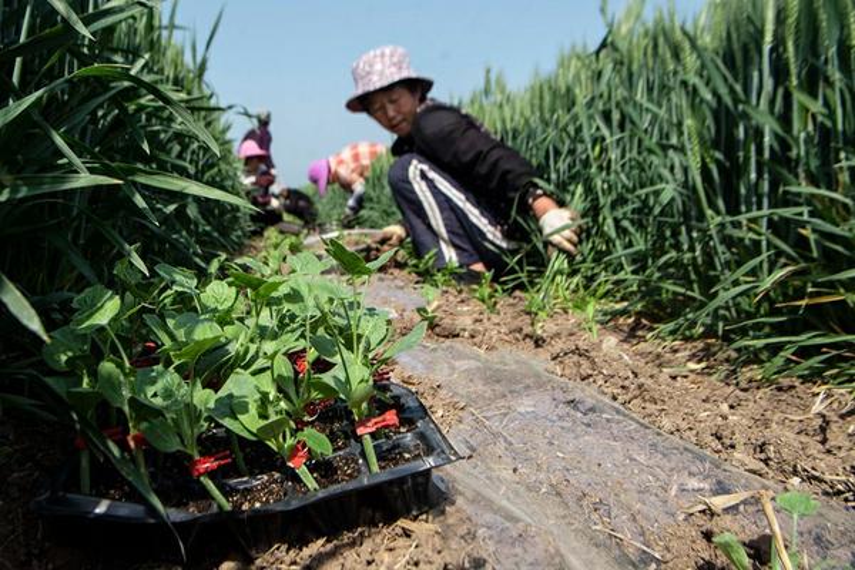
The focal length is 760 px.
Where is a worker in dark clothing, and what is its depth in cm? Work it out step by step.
Location: (452, 171)
Edge pixels: (355, 63), (572, 254)
Size in the image = sqrt((572 - 355)^2 + (254 - 63)^2) = 289 px
Real size ≈ 97.5 cm
Distance = focal length * real size / size in the image = 760 * 97.5 / 289 = 256.4 cm
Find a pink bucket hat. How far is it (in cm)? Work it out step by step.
Location: (381, 73)
Edge pixels: (345, 104), (409, 61)
Size in the image = sqrt((409 - 345)^2 + (104 - 61)^2) = 77 px
Real size ≈ 27.0 cm
Distance = focal length * real size / size in the image = 760 * 27.0 / 77 = 266.5 cm
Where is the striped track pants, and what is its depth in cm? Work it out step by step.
Location: (445, 215)
Edge pixels: (392, 166), (499, 267)
Size in the image = sqrt((499 - 392)^2 + (267 - 166)^2) = 147 px
Real size ≈ 50.0 cm
Distance = focal length * real size / size in the image = 760 * 50.0 / 147 = 258.5 cm
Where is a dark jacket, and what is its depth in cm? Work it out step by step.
Location: (469, 157)
Edge pixels: (415, 118), (523, 194)
Size in the image = sqrt((523 - 415)^2 + (194 - 118)^2) = 132 px
Real size ≈ 42.9 cm
Distance = focal length * real size / size in the image = 760 * 42.9 / 132 = 247.0 cm
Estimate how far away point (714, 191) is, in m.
1.83
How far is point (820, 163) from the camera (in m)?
1.63
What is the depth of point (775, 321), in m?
1.62
